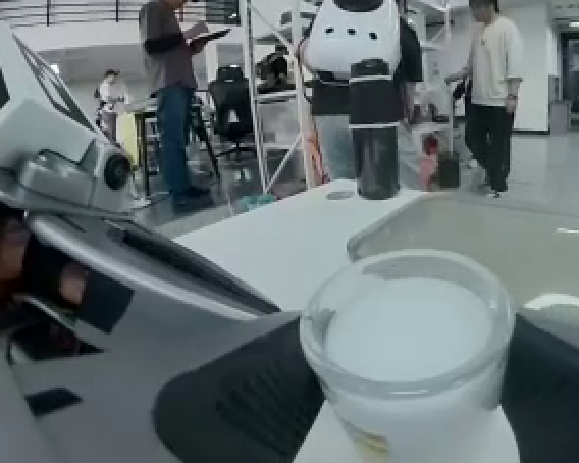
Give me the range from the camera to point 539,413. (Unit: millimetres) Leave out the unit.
63
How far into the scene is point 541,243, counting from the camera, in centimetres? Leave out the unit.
29.5
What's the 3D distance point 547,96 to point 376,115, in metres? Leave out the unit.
6.087
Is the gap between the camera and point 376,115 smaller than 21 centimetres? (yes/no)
no
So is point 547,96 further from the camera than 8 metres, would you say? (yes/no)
no
